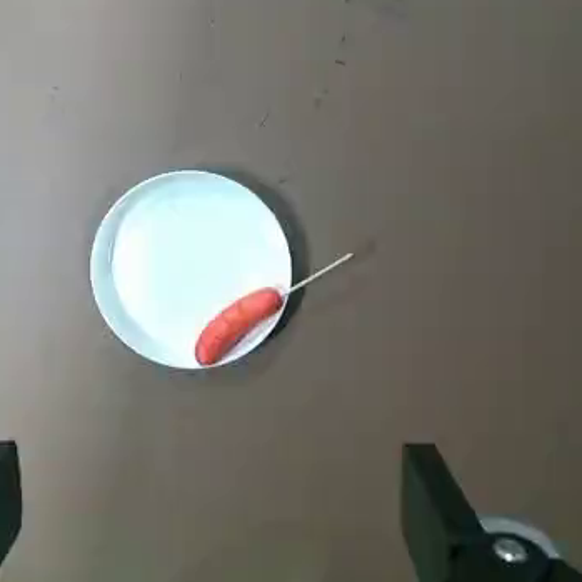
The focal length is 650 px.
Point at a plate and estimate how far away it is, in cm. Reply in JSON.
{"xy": [190, 240], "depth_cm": 59.5}
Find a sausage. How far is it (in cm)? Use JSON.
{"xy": [250, 311], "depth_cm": 57.8}
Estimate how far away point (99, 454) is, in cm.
62.9
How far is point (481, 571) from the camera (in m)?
0.091
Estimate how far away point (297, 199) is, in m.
0.592
